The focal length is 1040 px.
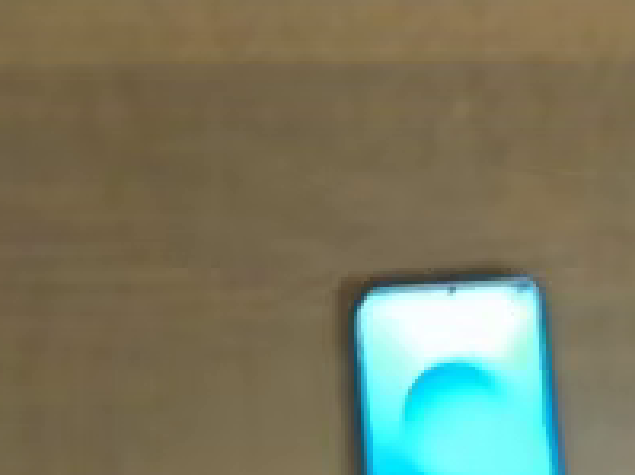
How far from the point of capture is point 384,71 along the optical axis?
0.43 meters

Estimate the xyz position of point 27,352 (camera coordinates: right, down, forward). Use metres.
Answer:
(-0.105, 0.041, 0.390)

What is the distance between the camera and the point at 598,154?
1.425ft

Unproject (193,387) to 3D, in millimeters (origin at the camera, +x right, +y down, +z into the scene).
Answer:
(-46, 55, 396)

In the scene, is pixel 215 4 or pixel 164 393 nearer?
pixel 164 393

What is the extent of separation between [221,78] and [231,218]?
57 millimetres

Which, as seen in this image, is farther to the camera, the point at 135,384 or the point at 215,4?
the point at 215,4

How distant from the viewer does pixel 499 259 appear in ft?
1.38

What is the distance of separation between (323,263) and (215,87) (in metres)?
0.08

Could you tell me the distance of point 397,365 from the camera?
0.40 metres

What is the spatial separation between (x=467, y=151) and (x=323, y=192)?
6.3 cm

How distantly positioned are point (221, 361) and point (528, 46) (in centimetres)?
18.4

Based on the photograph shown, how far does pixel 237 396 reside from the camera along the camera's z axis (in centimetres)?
39.8

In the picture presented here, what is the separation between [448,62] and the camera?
0.43 m

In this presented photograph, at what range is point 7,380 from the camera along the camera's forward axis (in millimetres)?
387

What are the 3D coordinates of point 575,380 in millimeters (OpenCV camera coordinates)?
(104, 57, 418)

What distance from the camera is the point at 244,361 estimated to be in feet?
1.31

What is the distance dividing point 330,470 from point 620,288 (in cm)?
14.0

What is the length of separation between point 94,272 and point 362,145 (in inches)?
4.56

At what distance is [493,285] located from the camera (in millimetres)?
417
